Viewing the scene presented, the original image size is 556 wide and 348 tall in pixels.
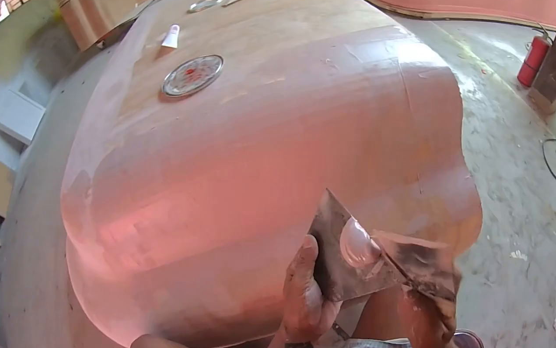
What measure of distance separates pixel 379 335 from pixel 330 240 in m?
0.242

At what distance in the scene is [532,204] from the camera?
0.779 meters

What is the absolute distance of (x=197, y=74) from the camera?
1.829 ft

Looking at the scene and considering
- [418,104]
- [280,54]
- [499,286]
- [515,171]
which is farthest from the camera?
[515,171]

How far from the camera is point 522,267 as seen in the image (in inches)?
25.90

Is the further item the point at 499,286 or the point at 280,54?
the point at 499,286

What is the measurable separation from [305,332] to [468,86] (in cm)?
162.9

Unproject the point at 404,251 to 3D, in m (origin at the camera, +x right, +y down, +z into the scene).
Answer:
(0.125, 0.076, 0.238)

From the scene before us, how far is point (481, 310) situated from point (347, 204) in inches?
27.94

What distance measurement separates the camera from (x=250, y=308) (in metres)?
0.469

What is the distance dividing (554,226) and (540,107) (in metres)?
0.839

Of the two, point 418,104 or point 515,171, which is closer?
point 418,104

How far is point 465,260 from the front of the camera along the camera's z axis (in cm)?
74.8

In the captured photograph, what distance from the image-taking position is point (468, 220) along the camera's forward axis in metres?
0.480

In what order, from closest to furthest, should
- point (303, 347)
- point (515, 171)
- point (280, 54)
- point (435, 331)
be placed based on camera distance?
point (435, 331)
point (303, 347)
point (280, 54)
point (515, 171)

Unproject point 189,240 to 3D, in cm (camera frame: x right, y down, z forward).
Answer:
(-17.2, 12.1, 48.1)

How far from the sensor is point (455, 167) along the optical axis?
48.0 cm

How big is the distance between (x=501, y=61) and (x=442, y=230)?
1.822 metres

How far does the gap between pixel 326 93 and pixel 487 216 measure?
0.856 meters

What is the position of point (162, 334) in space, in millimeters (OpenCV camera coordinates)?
(-269, 331, 468)

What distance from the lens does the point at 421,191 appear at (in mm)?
475

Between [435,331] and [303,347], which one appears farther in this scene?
[303,347]

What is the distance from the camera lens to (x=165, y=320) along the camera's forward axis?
46.6 cm
